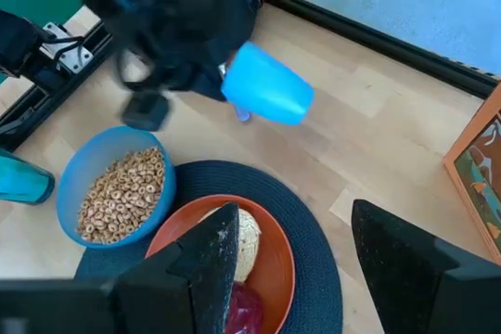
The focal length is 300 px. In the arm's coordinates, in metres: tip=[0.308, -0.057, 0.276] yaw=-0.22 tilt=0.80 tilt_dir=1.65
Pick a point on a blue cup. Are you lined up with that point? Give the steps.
Blue cup: pixel (266, 83)
Where the gripper would land if it went straight down: (346, 270)
Gap right in the picture ~ -0.065 m
Gap up in the picture ~ 0.204 m
Picture right, in the arm's axes = (cos(yaw), sin(yaw)) = (cos(-0.22), sin(-0.22)) = (0.976, -0.218)
Picture up, in the arm's axes = (-sin(yaw), cos(yaw)) = (0.218, 0.976)
Move = gap right * picture right + gap up * picture up = -0.065 * (0.976, -0.218) + 0.204 * (0.218, 0.976) = (-0.019, 0.213) m
Goal = tip + move = (0.308, -0.057) + (-0.019, 0.213) = (0.289, 0.156) m
Length of the move = sqrt((-0.019)**2 + 0.213**2) = 0.214 m
Lined up (within 0.02 m)? 0.214 >= 0.02, so no
